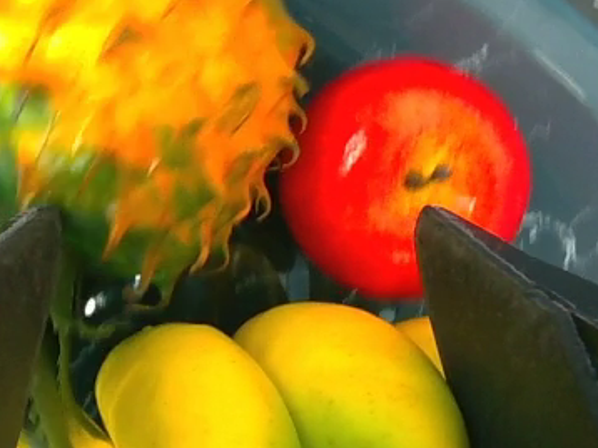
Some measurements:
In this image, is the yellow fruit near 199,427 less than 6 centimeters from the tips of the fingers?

Yep.

